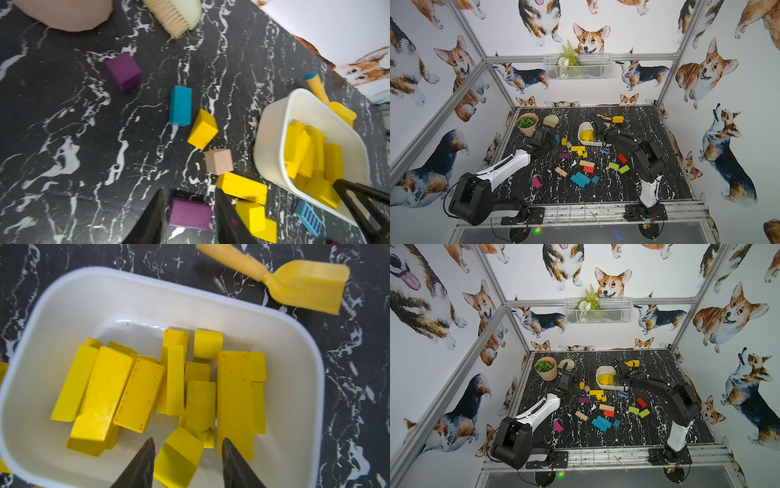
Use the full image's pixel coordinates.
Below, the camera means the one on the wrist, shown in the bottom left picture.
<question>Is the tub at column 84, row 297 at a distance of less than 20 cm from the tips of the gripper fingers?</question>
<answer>yes</answer>
